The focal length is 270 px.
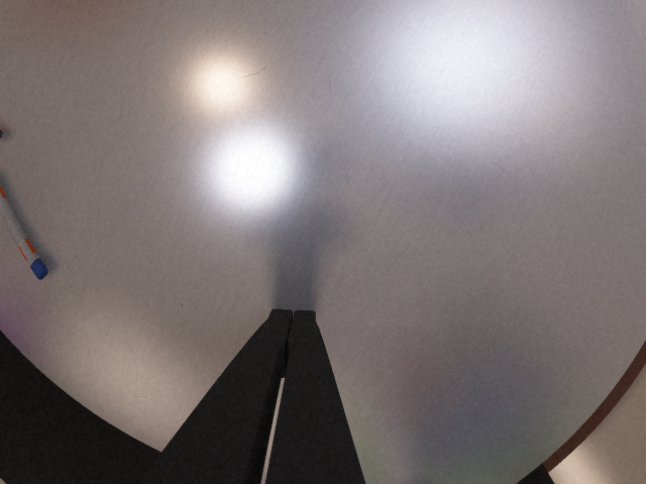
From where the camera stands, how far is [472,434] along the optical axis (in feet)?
0.593

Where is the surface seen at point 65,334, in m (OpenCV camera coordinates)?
(-0.198, 0.071, 0.136)

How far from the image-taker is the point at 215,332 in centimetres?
13.5

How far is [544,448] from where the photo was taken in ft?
0.747

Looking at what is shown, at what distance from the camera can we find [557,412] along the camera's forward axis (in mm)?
195

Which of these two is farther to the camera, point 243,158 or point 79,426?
point 79,426

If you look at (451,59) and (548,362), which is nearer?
(451,59)

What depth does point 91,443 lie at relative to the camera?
296mm

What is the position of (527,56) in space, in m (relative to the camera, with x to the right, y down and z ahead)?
(0.114, -0.103, 0.097)

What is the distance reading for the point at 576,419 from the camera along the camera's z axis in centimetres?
21.7

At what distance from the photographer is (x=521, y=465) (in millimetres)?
235

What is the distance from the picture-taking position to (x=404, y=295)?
13.3 centimetres

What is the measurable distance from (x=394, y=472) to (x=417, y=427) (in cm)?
8.3

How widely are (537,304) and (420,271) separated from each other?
0.328 feet

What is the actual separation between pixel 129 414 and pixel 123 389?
37 millimetres

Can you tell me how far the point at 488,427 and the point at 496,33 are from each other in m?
0.300

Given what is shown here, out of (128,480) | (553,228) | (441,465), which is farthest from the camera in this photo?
(128,480)
